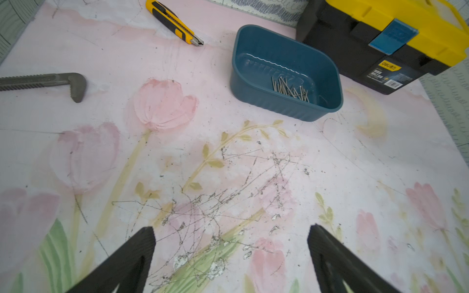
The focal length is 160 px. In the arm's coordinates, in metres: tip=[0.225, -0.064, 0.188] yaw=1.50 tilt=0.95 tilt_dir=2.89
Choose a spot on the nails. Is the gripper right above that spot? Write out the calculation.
Nails: at (291, 90)
Where the gripper would land: (202, 232)
Offset right in the picture ≈ 0.192 m
Offset up in the picture ≈ 0.286 m
Picture right, in the arm's axes = (cos(yaw), sin(yaw)) = (cos(1.50), sin(1.50)) = (0.071, 0.997)
Picture up, in the arm's axes = (-sin(yaw), cos(yaw)) = (-0.997, 0.071)
Move = offset right × picture right + offset up × picture up = 0.192 × (0.071, 0.997) + 0.286 × (-0.997, 0.071) = (-0.272, 0.212) m
New position = tip + move = (0.225, -0.064) + (-0.272, 0.212) = (-0.047, 0.148) m
Distance to move = √((-0.272)² + 0.212²) = 0.345 m
Lined up (within 0.02 m)? 0.345 ≥ 0.02, so no
